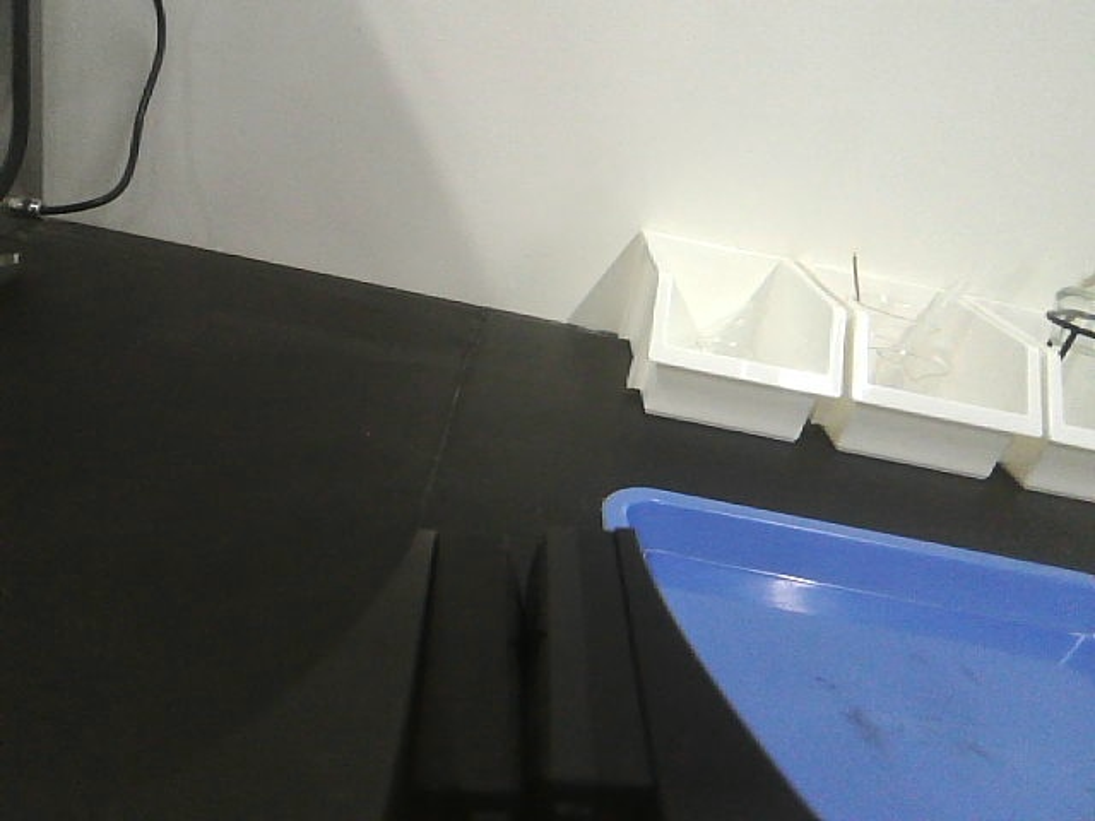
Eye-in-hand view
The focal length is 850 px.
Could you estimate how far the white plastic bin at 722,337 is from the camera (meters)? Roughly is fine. 0.85 m
